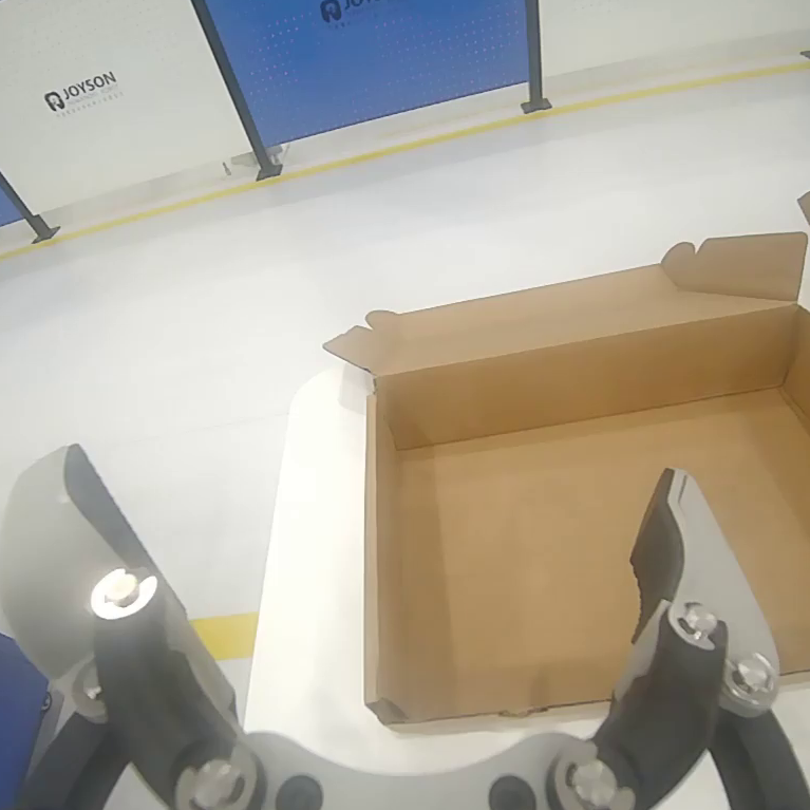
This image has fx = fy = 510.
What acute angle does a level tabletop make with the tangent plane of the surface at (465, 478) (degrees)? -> roughly 0 deg
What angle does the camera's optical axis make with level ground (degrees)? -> roughly 44 deg
